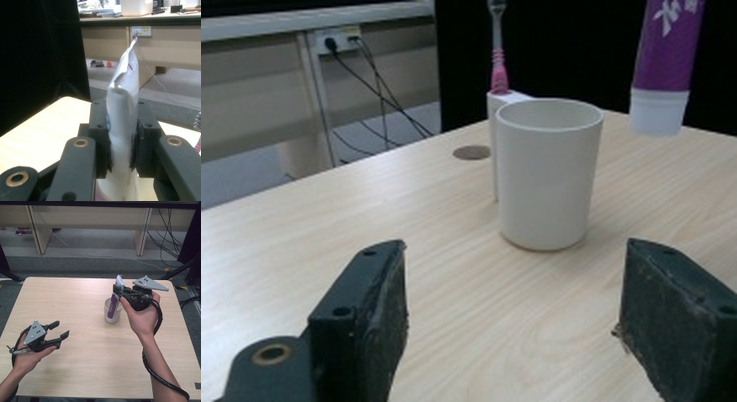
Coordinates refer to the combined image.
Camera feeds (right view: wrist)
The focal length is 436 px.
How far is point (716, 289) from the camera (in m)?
0.078
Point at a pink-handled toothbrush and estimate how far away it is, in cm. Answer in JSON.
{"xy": [497, 55], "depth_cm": 35.1}
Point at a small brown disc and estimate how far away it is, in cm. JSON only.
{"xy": [472, 152], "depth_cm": 51.2}
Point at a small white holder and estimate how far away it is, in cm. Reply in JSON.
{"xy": [508, 96], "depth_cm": 34.8}
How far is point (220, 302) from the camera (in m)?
0.291
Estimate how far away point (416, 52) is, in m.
1.731
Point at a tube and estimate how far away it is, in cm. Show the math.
Position in the image: (665, 60)
Edge pixels: (635, 60), (692, 70)
Size in pixels = sqrt((692 - 635)^2 + (70 - 60)^2) = 58 px
Real size ≈ 2.9 cm
Depth = focal length * real size / size in pixels = 436 * 2.9 / 58 = 21.8 cm
